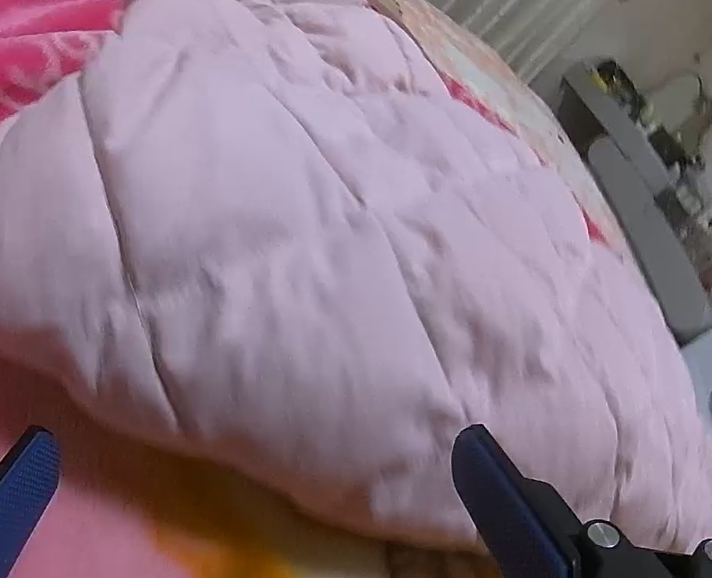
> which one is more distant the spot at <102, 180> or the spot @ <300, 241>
The spot @ <300, 241>.
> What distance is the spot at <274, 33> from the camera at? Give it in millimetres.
195mm.
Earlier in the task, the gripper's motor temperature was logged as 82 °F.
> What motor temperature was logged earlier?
82 °F
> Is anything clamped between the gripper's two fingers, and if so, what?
No, the fingers are wide apart with nothing clamped between them.
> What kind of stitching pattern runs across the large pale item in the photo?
Quilted, with stitched seams
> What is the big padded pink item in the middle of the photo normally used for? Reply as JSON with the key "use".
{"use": "keeping someone warm"}
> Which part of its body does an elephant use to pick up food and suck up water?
An elephant uses its trunk.
